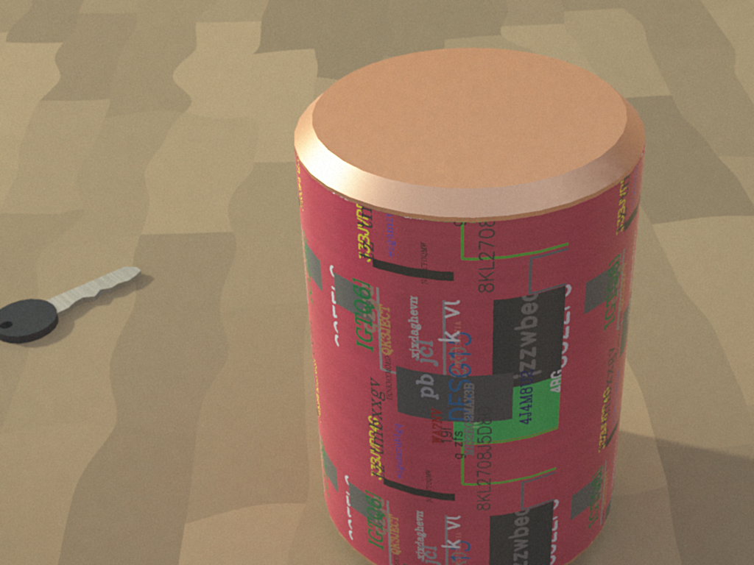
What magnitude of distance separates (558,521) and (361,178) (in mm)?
98

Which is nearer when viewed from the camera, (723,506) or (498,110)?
(498,110)

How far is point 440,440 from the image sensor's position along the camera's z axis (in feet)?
0.864

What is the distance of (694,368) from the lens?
360 mm

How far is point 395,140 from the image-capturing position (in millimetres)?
250

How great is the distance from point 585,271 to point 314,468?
11.5 centimetres

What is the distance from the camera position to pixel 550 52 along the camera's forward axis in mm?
551

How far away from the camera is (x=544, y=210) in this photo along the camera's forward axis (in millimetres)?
233

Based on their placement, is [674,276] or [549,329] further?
[674,276]

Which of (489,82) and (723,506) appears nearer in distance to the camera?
(489,82)

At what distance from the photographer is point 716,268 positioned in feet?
1.322

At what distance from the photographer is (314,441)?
1.117 ft

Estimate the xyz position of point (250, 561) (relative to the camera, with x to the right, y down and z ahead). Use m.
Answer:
(-0.031, 0.069, 0.304)

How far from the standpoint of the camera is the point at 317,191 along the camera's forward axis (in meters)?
0.248

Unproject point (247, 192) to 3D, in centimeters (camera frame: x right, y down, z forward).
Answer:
(-4.8, -3.3, 45.7)

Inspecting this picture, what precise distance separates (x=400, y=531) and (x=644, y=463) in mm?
80

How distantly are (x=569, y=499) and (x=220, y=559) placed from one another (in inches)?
3.47

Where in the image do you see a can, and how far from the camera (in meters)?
(469, 302), 0.242 meters
